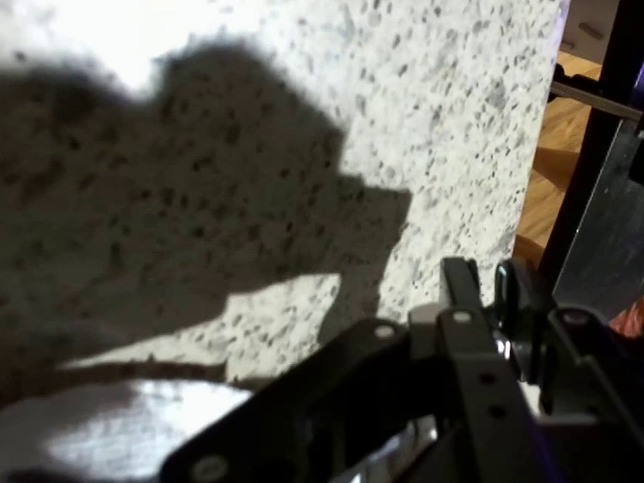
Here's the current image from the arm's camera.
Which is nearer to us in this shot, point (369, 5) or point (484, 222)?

Point (369, 5).

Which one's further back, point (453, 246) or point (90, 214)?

Point (453, 246).

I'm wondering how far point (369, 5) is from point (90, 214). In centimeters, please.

About 7.7 cm.

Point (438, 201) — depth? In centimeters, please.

About 18.8 cm.

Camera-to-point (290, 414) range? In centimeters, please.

About 9.6 cm.

